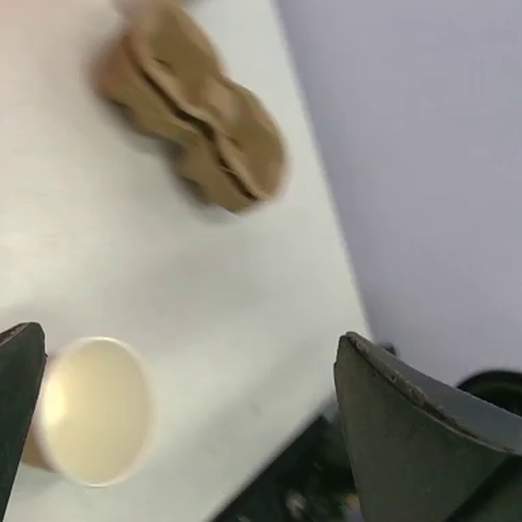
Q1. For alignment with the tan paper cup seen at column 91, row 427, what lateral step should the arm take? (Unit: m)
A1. Left: 0.074 m.

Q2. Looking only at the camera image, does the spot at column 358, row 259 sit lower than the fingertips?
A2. No.

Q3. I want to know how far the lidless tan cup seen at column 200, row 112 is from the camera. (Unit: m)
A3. 0.473 m.

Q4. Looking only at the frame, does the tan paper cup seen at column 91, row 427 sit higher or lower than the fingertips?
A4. Lower.

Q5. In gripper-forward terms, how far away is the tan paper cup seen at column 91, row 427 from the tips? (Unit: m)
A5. 0.071 m.

